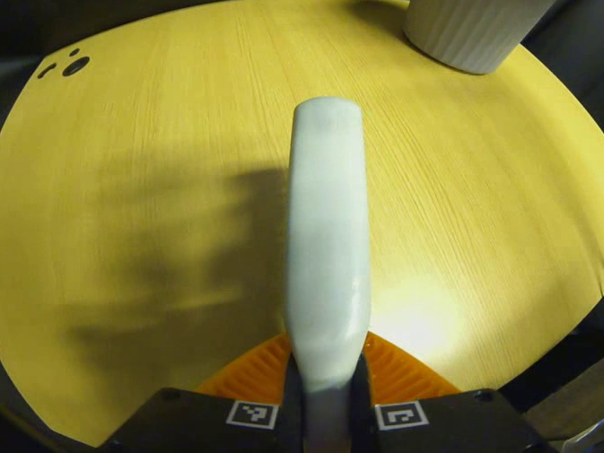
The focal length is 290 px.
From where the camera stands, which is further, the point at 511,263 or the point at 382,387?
the point at 511,263

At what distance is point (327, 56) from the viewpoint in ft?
0.747

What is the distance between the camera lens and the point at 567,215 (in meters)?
0.195

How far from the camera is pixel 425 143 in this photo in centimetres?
20.5

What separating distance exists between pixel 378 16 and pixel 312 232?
35.6 cm

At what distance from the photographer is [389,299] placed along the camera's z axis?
0.554 feet

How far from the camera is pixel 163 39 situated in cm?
22.4

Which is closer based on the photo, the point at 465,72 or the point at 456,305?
the point at 456,305

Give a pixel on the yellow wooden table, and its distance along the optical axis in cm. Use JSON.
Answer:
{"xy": [135, 143], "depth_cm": 18.6}

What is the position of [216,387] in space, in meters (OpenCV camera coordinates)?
(-0.034, 0.072, 0.093)

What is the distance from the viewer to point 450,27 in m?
0.190

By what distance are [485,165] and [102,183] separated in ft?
1.014

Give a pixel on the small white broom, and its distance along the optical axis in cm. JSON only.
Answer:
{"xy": [329, 233], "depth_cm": 10.1}

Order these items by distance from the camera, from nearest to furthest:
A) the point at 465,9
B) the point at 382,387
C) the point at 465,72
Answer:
the point at 382,387 → the point at 465,9 → the point at 465,72

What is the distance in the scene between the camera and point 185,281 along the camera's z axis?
0.163 m

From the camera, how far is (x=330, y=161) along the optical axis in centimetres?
10.8

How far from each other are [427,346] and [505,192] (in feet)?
0.513

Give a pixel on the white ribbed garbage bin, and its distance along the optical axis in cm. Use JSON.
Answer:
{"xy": [478, 7], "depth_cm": 14.7}

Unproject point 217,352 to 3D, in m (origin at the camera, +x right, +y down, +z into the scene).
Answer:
(-0.052, 0.087, 0.153)

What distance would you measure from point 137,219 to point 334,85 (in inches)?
7.69
